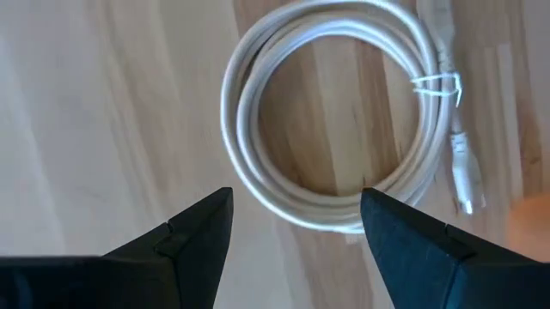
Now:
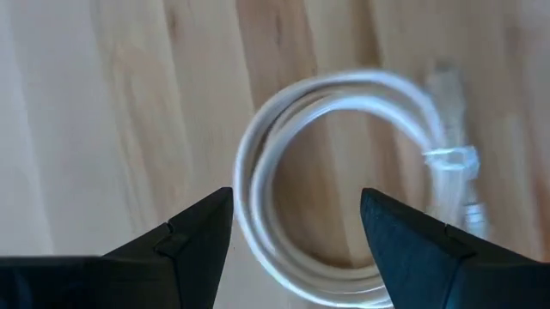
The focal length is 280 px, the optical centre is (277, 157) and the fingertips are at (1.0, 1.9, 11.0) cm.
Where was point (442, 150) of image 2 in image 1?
[430, 77]
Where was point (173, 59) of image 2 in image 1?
out of view
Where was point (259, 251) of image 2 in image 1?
[244, 176]
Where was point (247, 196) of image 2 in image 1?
[233, 124]
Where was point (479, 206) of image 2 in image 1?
[463, 135]
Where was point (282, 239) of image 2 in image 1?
[269, 168]
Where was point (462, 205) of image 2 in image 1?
[448, 135]
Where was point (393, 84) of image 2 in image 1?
[381, 5]
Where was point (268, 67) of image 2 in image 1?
out of view
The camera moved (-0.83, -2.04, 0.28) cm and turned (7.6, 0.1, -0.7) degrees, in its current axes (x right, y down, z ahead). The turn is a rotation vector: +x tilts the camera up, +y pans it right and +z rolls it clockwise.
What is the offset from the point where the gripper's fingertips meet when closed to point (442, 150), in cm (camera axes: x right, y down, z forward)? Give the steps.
Match in image 1: (430, 77)
Lens distortion: small
Without the rotation = (430, 77) rotated by (-7.6, -0.1, 0.7) degrees = (426, 118)
Parallax in y = 118 - 150 = -32 px
Pixels from centre = 118 - 157 = -39 px
Depth = (focal length * move down - pixels from centre * move ahead) / parallax = (280 * (-2.04) - (-39) * 0.28) / (-32) = (-571.2 - (-10.92)) / (-32) = -560.28 / (-32) = 17.5 cm
Right of the camera = (x - centre x) * depth / focal length = (442 - 277) * 17.5 / 280 = 10.3 cm
Down from the camera = (y - centre y) * depth / focal length = (150 - 157) * 17.5 / 280 = -0.4 cm
From the fingertips = (right, down, depth) - fingertips = (10.3, -0.4, 17.5) - (1.0, 1.9, 11.0) = (9.3, -2.3, 6.5) cm
Between the fingers? no
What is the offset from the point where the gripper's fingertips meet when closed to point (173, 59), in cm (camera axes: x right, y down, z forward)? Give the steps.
Match in image 1: out of view, so can't triangulate
Estimated depth: about 16.8 cm
Right of the camera = (x - centre x) * depth / focal length = (173 - 277) * 16.8 / 280 = -6.2 cm
Down from the camera = (y - centre y) * depth / focal length = (59 - 157) * 16.8 / 280 = -5.9 cm
From the fingertips = (right, down, depth) - fingertips = (-6.2, -5.9, 16.8) - (1.0, 1.9, 11.0) = (-7.2, -7.8, 5.8) cm
Between the fingers? no
